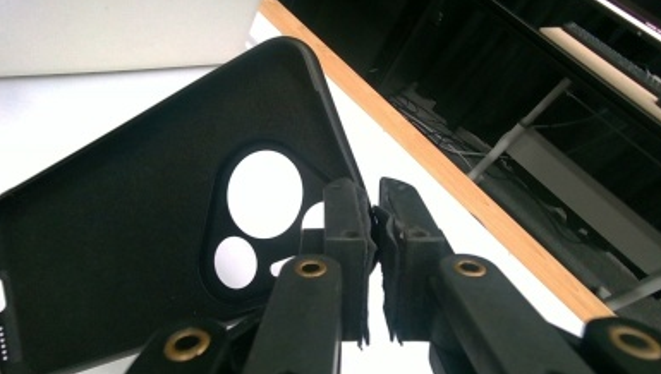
the spot at column 567, row 4 depth (from camera) (millimeters) ... 1579
the spot at column 462, row 302 depth (from camera) (millimeters) ... 60
the spot at column 493, row 218 depth (from camera) (millimeters) ... 463
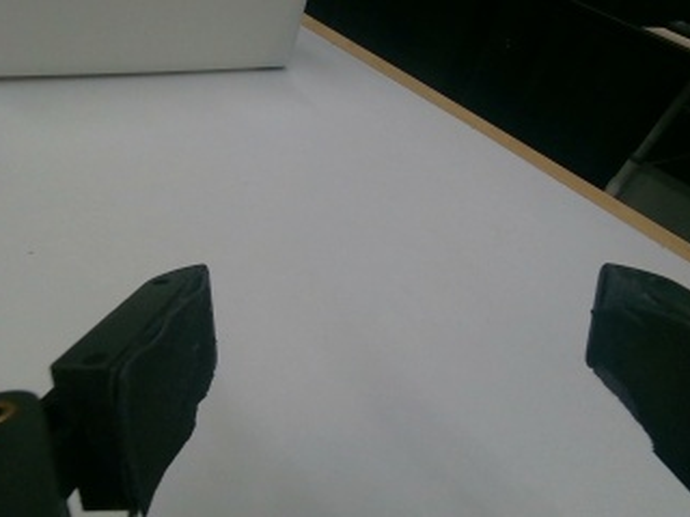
the spot at column 561, row 119 depth (from camera) (millimeters) ... 1789
the spot at column 535, row 231 depth (from camera) (millimeters) ... 337
the spot at column 227, row 52 depth (from camera) (millimeters) ... 381
